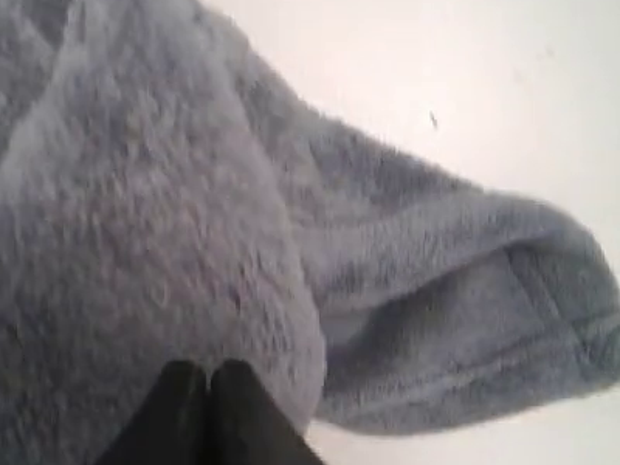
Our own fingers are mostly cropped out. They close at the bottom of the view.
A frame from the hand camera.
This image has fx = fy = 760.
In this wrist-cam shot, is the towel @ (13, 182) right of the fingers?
No.
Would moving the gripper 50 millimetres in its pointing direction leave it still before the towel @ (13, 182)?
No.
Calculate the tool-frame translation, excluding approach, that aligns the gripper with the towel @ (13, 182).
34 millimetres left, 36 millimetres up.
